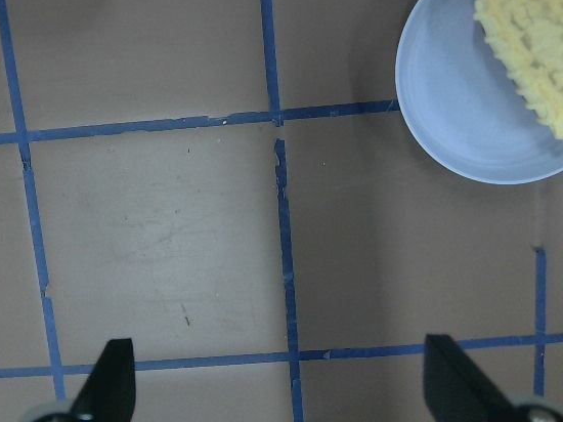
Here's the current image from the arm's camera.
Is the plate at (464, 112) found on the right side of the jaws from the camera's view?
1) Yes 2) No
Answer: 1
the move, not forward, that aims the claw at the bread?
1) left 207 mm, up 169 mm 2) left 207 mm, down 169 mm 3) right 207 mm, up 169 mm 4) right 207 mm, down 169 mm
Answer: 3
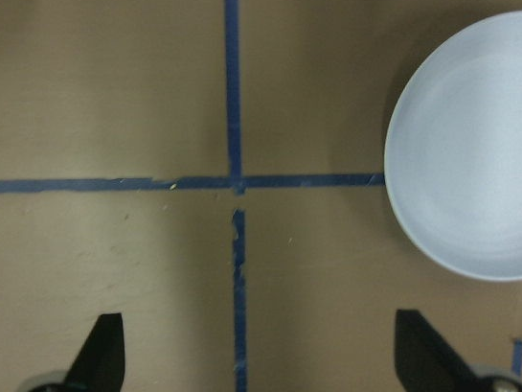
Is the plate at (455, 135) found on the right side of the jaws from the camera's view?
1) Yes 2) No
Answer: 1
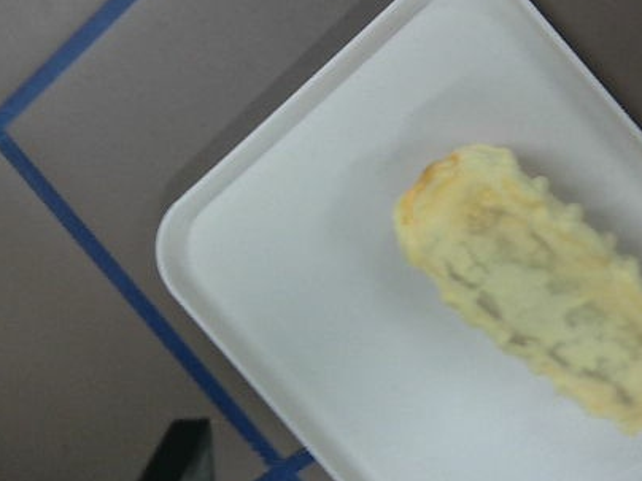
Is the plate at (458, 450) found on the right side of the jaws from the camera's view?
1) No 2) Yes
Answer: 2
